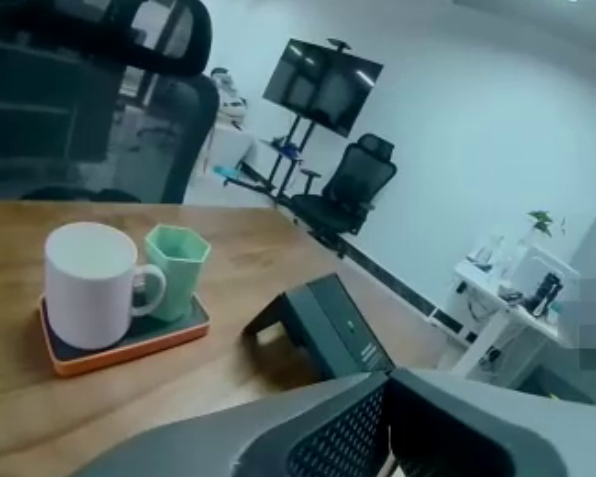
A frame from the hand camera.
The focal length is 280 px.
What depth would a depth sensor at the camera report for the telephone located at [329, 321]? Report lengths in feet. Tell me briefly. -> Depth: 1.1 ft.
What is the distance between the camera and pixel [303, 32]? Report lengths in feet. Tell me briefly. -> Approximately 9.1 ft.
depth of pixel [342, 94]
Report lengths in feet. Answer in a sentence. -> The camera is 6.8 ft from pixel [342, 94].
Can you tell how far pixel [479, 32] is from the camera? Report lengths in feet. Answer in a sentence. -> Its depth is about 5.3 ft.
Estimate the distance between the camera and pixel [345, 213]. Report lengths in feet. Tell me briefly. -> Depth: 7.0 ft.
